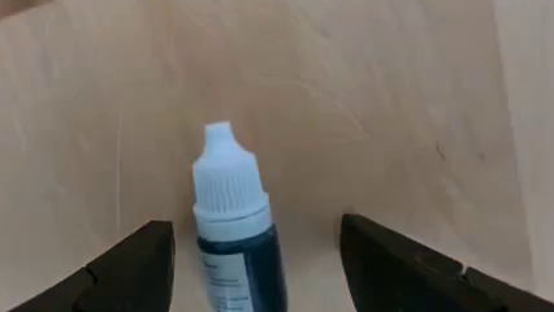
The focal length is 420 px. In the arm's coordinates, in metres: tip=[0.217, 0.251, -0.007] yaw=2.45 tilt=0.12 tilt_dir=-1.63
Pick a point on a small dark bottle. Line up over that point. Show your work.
Small dark bottle: pixel (238, 241)
Spot straight below the gripper: (259, 229)
Error right in the image ~ -0.005 m
Error up in the image ~ 0.003 m
Image right, in the arm's axes = (cos(yaw), sin(yaw)) = (cos(2.45), sin(2.45)) = (-0.770, 0.638)
Image up, in the arm's axes = (-sin(yaw), cos(yaw)) = (-0.638, -0.770)
Move = error right * image right + error up * image up = -0.005 * (-0.770, 0.638) + 0.003 * (-0.638, -0.770) = (0.002, -0.005) m
New position = tip + move = (0.217, 0.251) + (0.002, -0.005) = (0.219, 0.246) m
Distance to move = sqrt(0.002**2 + (-0.005)**2) = 0.005 m
Lined up already (within 0.02 m)? 0.005 < 0.02, so yes
